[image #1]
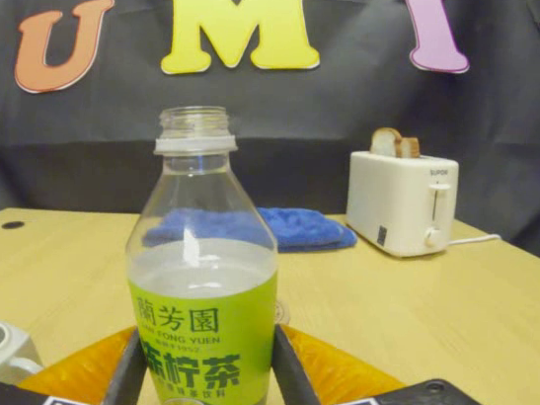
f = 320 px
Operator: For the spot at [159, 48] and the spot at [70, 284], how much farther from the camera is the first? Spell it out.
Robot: Two hundred eighty-five millimetres.
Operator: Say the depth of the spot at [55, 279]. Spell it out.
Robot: Three hundred thirty millimetres.
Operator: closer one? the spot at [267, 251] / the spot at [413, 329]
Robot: The spot at [267, 251].
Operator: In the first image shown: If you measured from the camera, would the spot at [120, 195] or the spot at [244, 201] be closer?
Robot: The spot at [244, 201].
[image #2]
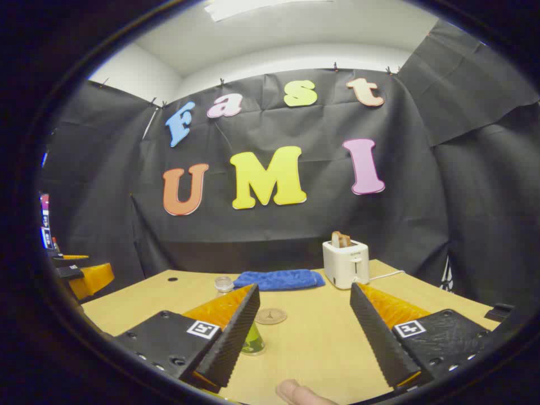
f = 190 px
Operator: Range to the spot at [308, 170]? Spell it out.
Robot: Eight hundred four millimetres.
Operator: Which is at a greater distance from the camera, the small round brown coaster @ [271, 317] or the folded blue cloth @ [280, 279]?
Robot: The folded blue cloth.
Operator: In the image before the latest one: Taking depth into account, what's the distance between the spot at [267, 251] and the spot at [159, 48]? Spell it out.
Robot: Six hundred ninety-four millimetres.
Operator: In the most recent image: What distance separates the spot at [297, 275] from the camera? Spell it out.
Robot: Six hundred fifty millimetres.
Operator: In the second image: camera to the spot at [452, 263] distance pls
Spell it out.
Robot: Four hundred sixty-nine millimetres.
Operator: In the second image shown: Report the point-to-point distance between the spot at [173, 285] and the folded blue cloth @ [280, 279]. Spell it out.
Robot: Five hundred three millimetres.
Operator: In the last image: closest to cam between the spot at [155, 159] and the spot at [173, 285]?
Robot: The spot at [173, 285].
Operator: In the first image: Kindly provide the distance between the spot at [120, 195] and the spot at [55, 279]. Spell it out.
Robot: Three hundred seventy-four millimetres.
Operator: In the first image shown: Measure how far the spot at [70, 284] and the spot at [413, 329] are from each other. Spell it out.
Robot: Four hundred one millimetres.
